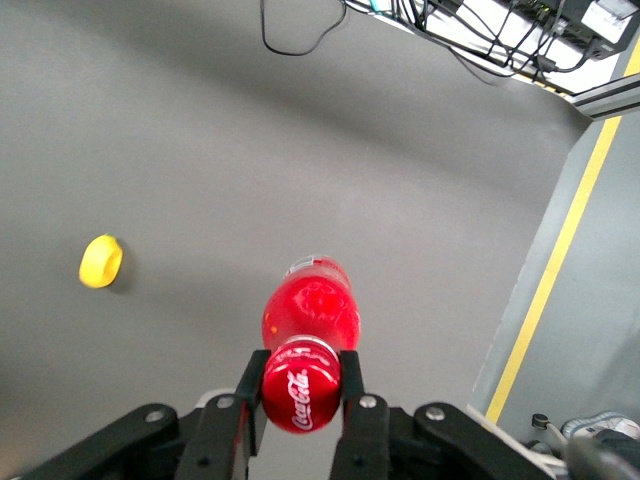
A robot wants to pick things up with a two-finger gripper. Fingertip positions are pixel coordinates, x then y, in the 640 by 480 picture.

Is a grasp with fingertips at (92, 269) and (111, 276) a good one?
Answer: No

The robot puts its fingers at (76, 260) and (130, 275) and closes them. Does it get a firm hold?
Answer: Yes

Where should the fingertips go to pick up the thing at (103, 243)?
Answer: [[79, 258], [129, 265]]

